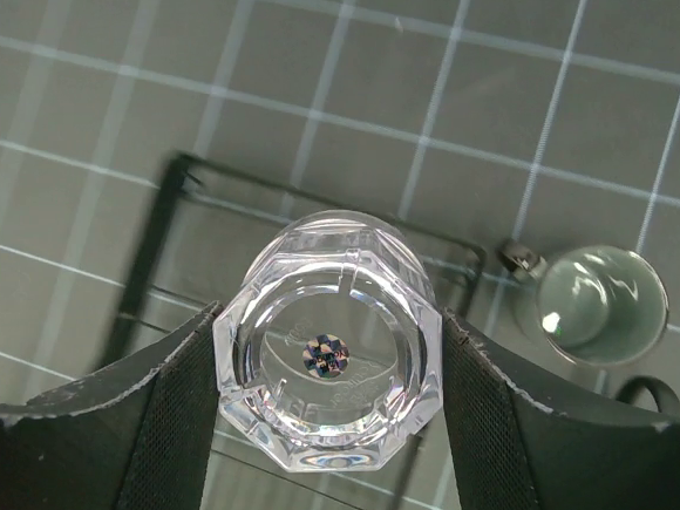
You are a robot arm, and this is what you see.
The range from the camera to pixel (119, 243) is 47.0 centimeters.
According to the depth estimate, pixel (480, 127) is 42.9 centimeters from the camera.
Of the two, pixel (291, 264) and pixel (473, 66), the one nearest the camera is pixel (291, 264).
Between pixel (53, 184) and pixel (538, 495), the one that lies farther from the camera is pixel (53, 184).
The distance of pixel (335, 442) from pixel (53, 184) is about 48.4 centimeters.
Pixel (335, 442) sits 12.9 centimeters from the camera.
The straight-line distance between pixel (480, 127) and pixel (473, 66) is 5.9 centimeters.
